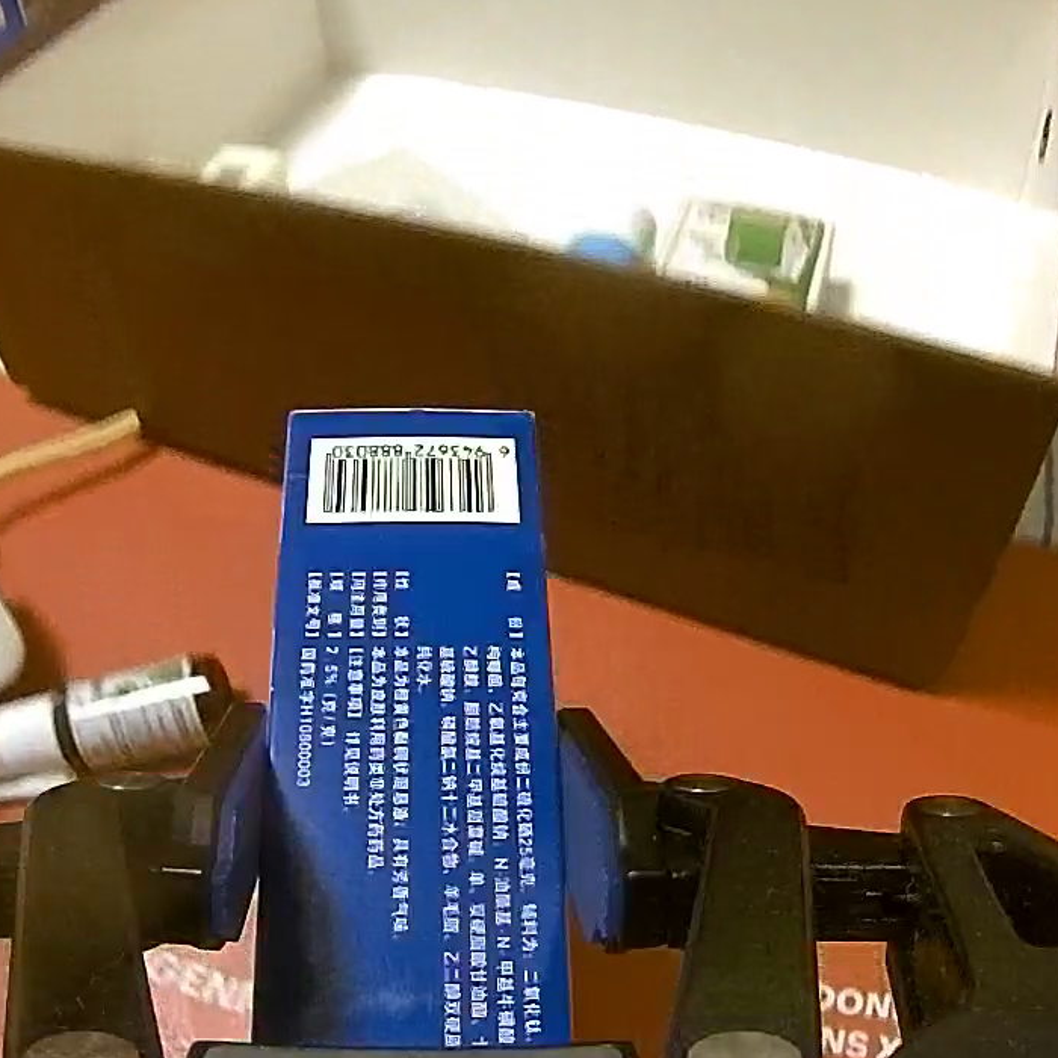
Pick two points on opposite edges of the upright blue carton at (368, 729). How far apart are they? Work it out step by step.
Actual span ≈ 3.4 cm
Endpoints: (266, 729), (556, 729)
Span in pixels = 556 - 266 = 290 px
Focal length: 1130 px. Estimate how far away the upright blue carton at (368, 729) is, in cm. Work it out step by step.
Depth = focal length * actual span / span in pixels = 1130 * 3.4 / 290 = 13.2 cm
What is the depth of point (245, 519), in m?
0.36
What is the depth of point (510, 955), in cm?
11.2
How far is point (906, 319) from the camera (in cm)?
37.9
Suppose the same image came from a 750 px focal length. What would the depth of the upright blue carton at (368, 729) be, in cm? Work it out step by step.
Depth = focal length * actual span / span in pixels = 750 * 3.4 / 290 = 8.8 cm
